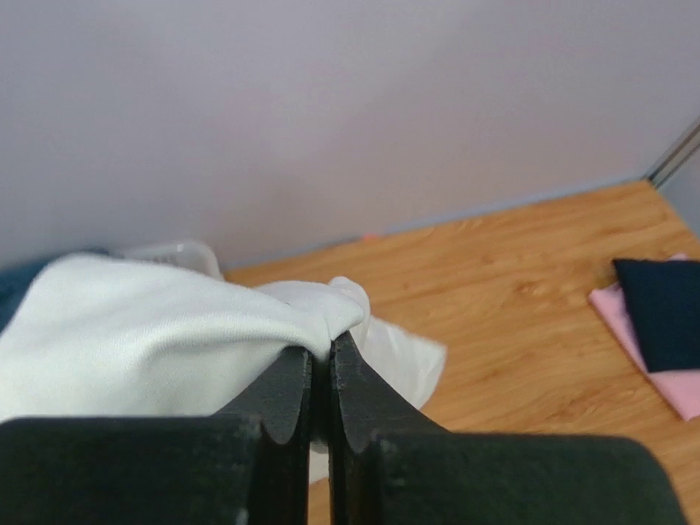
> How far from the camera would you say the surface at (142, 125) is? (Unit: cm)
About 45.0 centimeters
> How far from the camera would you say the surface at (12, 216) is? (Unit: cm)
About 48.1 centimeters
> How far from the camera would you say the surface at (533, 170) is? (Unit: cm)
About 77.9 centimeters
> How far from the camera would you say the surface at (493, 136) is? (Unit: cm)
About 66.5 centimeters
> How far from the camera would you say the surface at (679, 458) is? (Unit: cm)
About 63.8 centimeters
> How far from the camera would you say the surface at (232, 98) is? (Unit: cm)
About 46.3 centimeters
